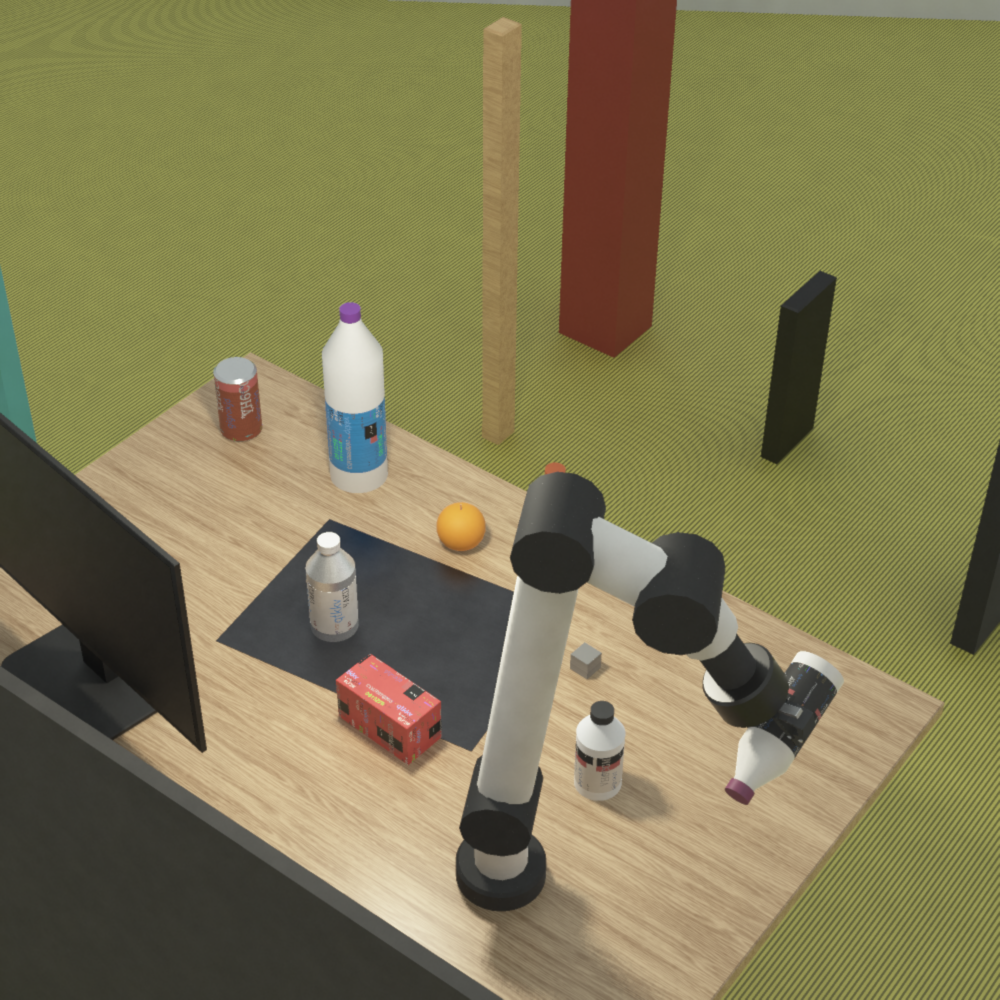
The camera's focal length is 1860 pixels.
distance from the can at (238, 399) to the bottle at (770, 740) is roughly 1.17 metres
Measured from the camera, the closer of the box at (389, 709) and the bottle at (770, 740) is the bottle.
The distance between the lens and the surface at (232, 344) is 4.45 metres.
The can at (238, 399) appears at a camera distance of 2.84 metres.
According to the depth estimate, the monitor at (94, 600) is 2.36 metres from the camera.
